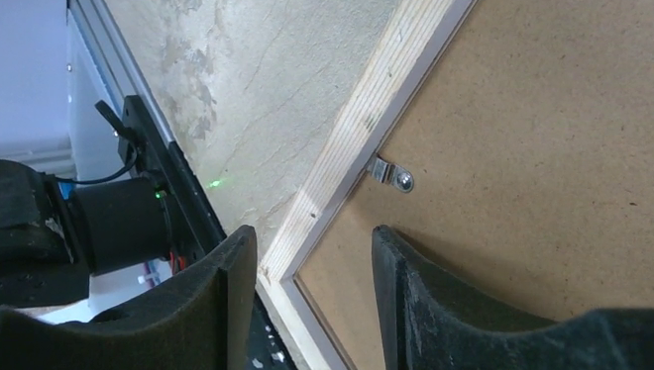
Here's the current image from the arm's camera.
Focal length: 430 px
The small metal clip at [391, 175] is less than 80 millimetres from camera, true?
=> no
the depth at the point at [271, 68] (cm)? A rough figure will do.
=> Maybe 20 centimetres.
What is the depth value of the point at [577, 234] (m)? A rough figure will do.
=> The depth is 0.10 metres.
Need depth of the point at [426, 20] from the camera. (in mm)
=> Approximately 114 millimetres.
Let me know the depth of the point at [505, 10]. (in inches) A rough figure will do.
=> It's about 4 inches away.
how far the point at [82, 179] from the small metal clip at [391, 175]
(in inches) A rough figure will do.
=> Roughly 22 inches in a straight line.
